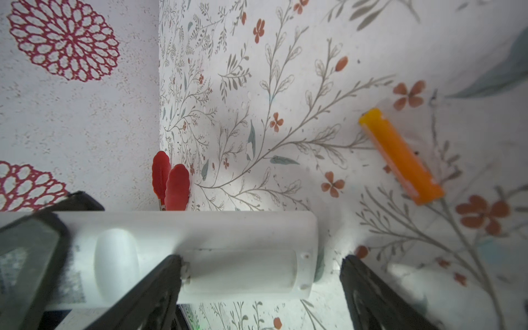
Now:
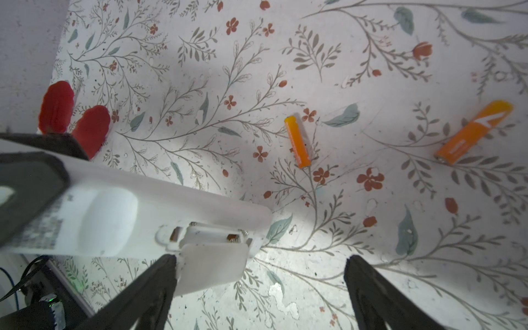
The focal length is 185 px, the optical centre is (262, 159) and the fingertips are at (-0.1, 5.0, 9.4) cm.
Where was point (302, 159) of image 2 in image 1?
[417, 185]
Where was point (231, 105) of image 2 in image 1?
[278, 125]
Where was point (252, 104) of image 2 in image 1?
[304, 114]
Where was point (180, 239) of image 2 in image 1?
out of view
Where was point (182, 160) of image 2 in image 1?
[244, 204]
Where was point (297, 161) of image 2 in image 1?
[407, 190]
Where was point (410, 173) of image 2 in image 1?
out of view
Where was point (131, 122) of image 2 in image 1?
[202, 171]
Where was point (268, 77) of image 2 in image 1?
[316, 67]
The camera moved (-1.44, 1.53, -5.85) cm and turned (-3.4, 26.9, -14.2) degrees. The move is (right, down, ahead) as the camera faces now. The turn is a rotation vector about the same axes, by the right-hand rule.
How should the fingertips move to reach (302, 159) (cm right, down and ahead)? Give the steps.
Match in image 1: (417, 185)
Lens distortion: small
Without the rotation = (417, 185) rotated by (3.4, -26.9, 14.2) degrees = (298, 189)
Shift in y = 189 - 159 = 30 px
Pixels from centre = 189 - 159 = 30 px
Depth = (focal length · move down - pixels from centre · move ahead) / shift = (185 · 1.53 - 30 · (-5.85)) / 30 = (283.05 - (-175.5)) / 30 = 458.55 / 30 = 15.3 cm
Right of the camera = (x - centre x) · depth / focal length = (302 - 262) · 15.3 / 185 = 3.3 cm
Down from the camera = (y - centre y) · depth / focal length = (159 - 159) · 15.3 / 185 = 0.0 cm
From the fingertips = (right, down, depth) - fingertips = (3.3, 0.0, 15.3) - (-0.1, 5.0, 9.4) = (3.4, -5.0, 5.9) cm
Is that point where the fingertips would close? no
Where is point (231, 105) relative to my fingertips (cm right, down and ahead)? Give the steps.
Match in image 1: (278, 125)
Lens distortion: small
Without the rotation = (278, 125) rotated by (3.4, -26.9, 14.2) degrees = (198, 105)
Shift in x = 198 - 231 = -33 px
Pixels from centre = 198 - 262 = -64 px
Depth = (focal length · move right - pixels from centre · move ahead) / shift = (185 · (-1.44) - (-64) · (-5.85)) / (-33) = (-266.4 - 374.4) / (-33) = -640.8 / (-33) = 19.4 cm
Right of the camera ≈ -3.2 cm
Down from the camera ≈ -5.4 cm
From the fingertips = (right, down, depth) - fingertips = (-3.2, -5.4, 19.4) - (-0.1, 5.0, 9.4) = (-3.1, -10.4, 10.0) cm
Is that point where the fingertips would close? no
